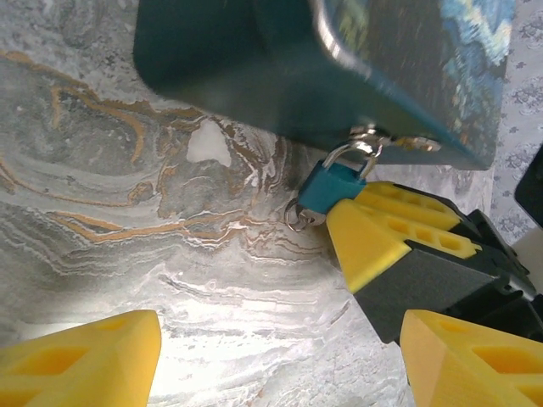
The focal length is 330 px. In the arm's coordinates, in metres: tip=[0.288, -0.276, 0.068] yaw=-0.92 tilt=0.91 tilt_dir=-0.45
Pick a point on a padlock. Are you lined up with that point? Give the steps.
Padlock: at (333, 182)
Spot straight below the gripper: (176, 287)
Offset right in the image ≈ 0.062 m
Offset up in the image ≈ 0.039 m
Image right, in the arm's axes = (cos(yaw), sin(yaw)) = (cos(-0.92), sin(-0.92)) = (0.606, -0.796)
Image up, in the arm's axes = (-sin(yaw), cos(yaw)) = (0.796, 0.606)
Move = offset right × image right + offset up × image up = 0.062 × (0.606, -0.796) + 0.039 × (0.796, 0.606) = (0.069, -0.026) m
Goal = tip + move = (0.288, -0.276) + (0.069, -0.026) = (0.357, -0.302) m
Distance to move = √(0.069² + (-0.026)²) = 0.074 m
Lined up (within 0.02 m)? 0.074 ≥ 0.02, so no
